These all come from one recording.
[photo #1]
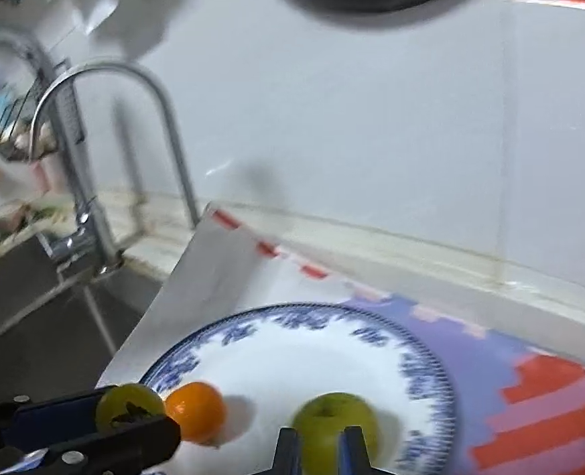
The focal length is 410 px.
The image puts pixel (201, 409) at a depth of 22.4 centimetres.
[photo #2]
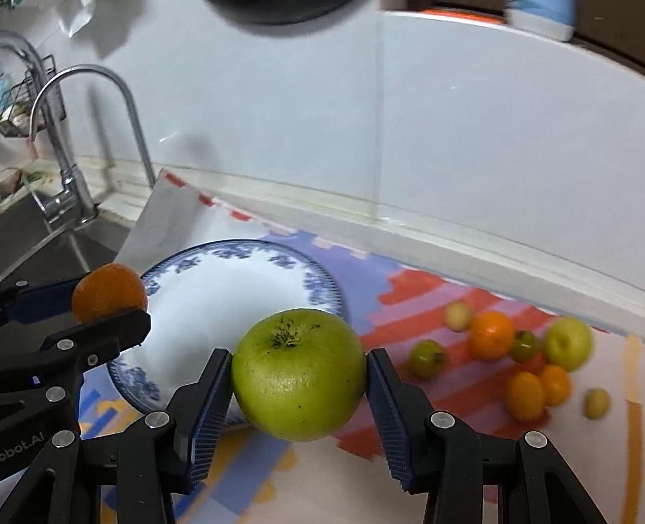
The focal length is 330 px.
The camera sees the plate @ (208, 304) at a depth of 30.1 centimetres.
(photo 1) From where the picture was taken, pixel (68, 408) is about 13.8 centimetres away.
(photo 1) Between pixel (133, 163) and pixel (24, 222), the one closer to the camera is pixel (133, 163).
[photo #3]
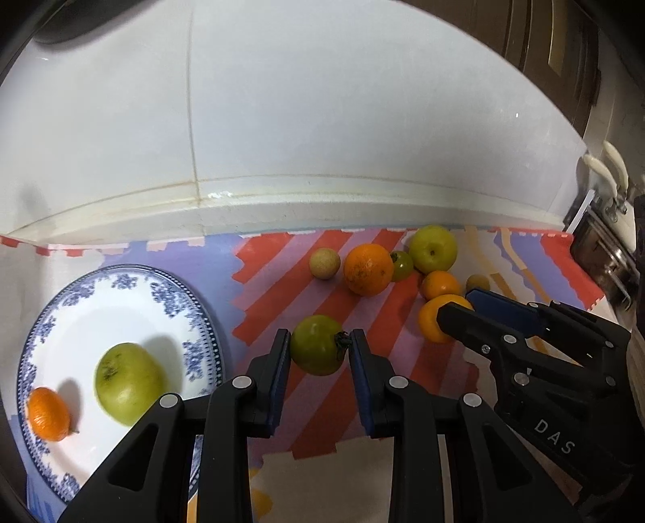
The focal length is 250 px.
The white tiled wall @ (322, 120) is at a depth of 17.8 centimetres.
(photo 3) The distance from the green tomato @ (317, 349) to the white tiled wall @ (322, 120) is 17.6 centimetres.
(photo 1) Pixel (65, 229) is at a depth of 74.9 centimetres.
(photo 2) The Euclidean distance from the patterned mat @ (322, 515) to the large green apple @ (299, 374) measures 14.0 centimetres.
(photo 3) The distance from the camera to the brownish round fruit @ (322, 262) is 19.9 centimetres.
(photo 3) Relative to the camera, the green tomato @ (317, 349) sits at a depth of 10.2 centimetres.
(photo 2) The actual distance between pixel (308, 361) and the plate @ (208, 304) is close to 22.9 centimetres.
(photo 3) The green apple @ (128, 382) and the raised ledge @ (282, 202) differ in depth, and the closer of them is the green apple.
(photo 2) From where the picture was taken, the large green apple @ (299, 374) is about 9.5 centimetres away.
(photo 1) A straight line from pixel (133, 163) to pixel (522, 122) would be 51.0 centimetres long.
